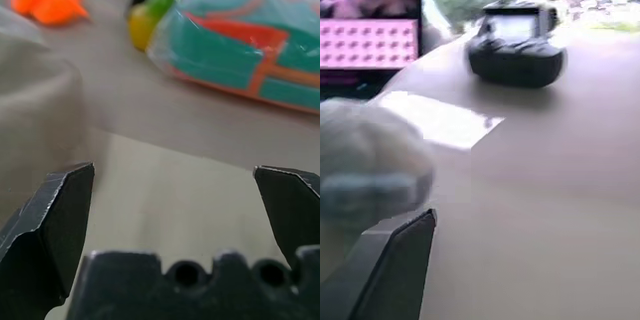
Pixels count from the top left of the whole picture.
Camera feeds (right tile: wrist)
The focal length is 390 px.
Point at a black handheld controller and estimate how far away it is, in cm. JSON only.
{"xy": [516, 49], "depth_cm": 35.6}
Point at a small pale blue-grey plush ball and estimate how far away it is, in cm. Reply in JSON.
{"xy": [351, 160], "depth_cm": 19.8}
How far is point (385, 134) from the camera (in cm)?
21.0
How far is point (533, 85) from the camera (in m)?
0.369
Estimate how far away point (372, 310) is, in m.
0.064
